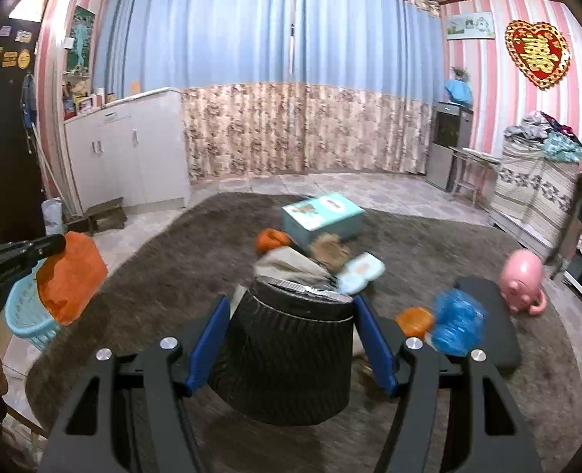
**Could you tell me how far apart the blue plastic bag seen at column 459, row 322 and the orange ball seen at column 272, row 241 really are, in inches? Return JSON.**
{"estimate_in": 10.3}

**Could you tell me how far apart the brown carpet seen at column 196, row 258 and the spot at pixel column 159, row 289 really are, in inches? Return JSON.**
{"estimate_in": 3.1}

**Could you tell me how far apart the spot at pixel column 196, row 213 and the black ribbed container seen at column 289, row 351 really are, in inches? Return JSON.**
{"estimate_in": 15.8}

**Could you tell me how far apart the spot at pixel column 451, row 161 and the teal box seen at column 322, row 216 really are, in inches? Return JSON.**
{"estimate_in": 102.1}

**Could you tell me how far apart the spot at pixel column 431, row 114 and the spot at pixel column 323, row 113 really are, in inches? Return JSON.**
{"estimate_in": 55.8}

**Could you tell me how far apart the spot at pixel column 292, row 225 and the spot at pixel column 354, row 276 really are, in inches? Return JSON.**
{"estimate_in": 5.0}

